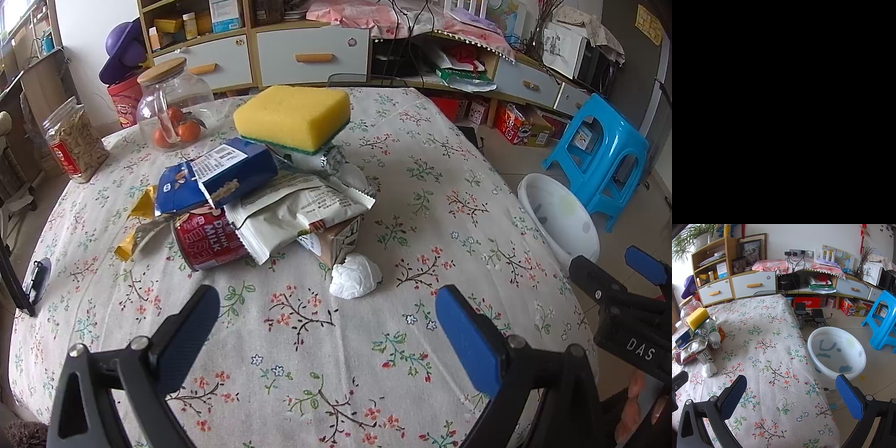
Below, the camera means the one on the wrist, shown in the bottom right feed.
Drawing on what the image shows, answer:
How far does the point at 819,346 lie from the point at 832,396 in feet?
0.665

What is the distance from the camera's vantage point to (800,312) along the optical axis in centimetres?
79.8

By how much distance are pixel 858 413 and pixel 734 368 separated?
24.2cm

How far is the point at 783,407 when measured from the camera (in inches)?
6.07

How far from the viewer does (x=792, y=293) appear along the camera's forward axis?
944mm

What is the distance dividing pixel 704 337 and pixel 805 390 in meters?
0.270

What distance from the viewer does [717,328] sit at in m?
0.271

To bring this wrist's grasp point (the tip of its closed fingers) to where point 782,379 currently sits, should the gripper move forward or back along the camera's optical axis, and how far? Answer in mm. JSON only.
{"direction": "forward", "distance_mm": 73}

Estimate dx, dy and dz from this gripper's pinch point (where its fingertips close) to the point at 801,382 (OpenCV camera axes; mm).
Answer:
(22, 43, 65)

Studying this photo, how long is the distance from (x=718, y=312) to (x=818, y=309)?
666mm

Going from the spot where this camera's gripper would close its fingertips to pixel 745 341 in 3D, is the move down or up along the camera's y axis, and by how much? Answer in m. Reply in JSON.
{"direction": "up", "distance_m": 0.033}

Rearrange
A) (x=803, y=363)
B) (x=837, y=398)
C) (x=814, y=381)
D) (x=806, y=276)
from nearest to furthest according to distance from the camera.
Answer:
1. (x=814, y=381)
2. (x=803, y=363)
3. (x=837, y=398)
4. (x=806, y=276)

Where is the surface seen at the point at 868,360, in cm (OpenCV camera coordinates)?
(59.4, 16.3, 56.5)

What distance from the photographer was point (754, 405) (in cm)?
15.8

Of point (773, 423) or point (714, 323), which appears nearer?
point (773, 423)

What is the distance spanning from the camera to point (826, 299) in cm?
105.9

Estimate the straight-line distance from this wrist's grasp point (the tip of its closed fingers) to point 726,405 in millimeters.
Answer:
86

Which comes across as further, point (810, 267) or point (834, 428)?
point (810, 267)

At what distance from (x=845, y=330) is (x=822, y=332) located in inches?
24.56

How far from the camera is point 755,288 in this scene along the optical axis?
0.808 m

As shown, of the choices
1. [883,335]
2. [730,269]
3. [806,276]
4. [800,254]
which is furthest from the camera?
[806,276]

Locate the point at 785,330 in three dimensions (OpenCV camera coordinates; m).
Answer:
(0.005, -0.015, 0.306)

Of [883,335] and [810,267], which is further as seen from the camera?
[810,267]

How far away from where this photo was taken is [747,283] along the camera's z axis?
0.768 m

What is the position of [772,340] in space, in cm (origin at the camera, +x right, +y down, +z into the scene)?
(-3.1, 1.1, 28.1)

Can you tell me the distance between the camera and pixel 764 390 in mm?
181

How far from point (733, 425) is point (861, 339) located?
0.962 metres
